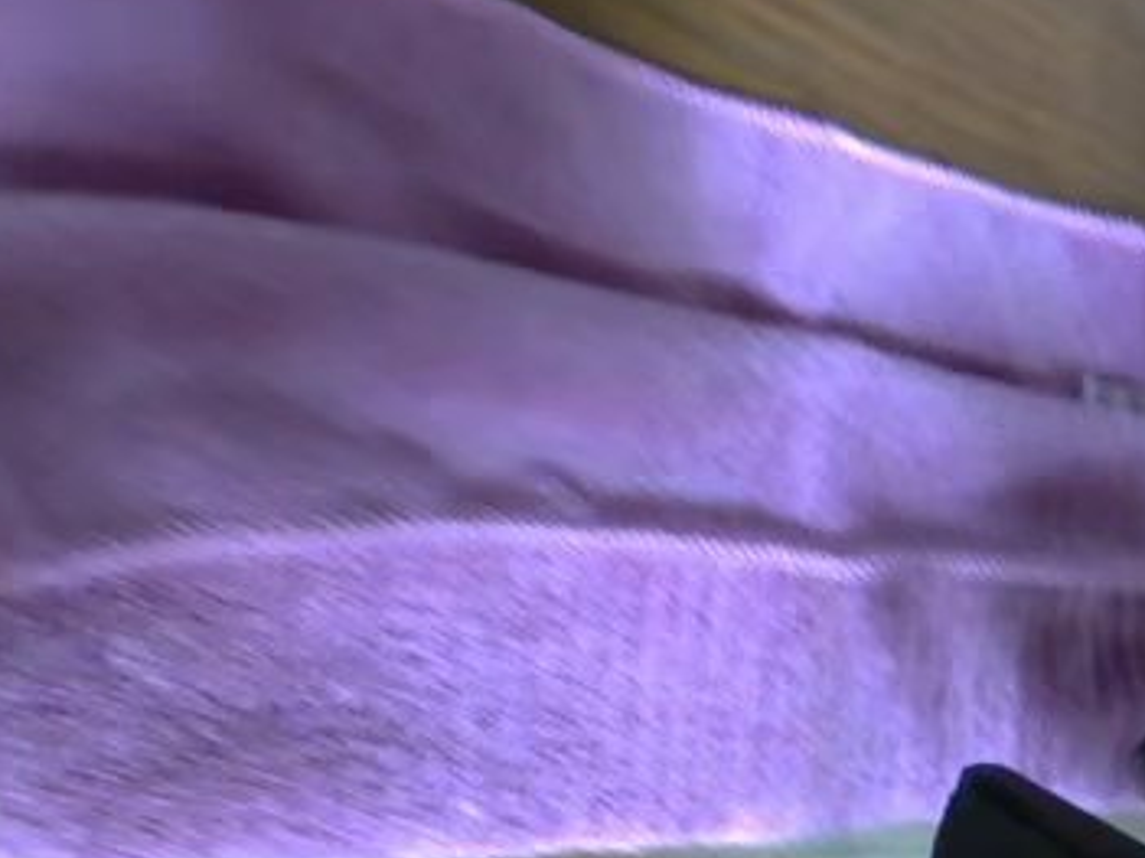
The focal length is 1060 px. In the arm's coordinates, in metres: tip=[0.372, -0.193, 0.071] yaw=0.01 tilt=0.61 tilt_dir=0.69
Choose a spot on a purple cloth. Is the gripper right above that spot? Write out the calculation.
Purple cloth: pixel (490, 458)
Going straight down, the gripper lands at: (194, 622)
Error right in the image ≈ 0.047 m
Error up in the image ≈ 0.024 m
Image right, in the arm's axes = (cos(yaw), sin(yaw)) = (cos(0.01), sin(0.01)) = (1.000, 0.010)
Image up, in the arm's axes = (-sin(yaw), cos(yaw)) = (-0.010, 1.000)
Move = error right × image right + error up × image up = 0.047 × (1.000, 0.010) + 0.024 × (-0.010, 1.000) = (0.047, 0.024) m
New position = tip + move = (0.372, -0.193) + (0.047, 0.024) = (0.419, -0.169) m
Length of the move = √(0.047² + 0.024²) = 0.053 m
Lined up (within 0.02 m)? 0.053 ≥ 0.02, so no
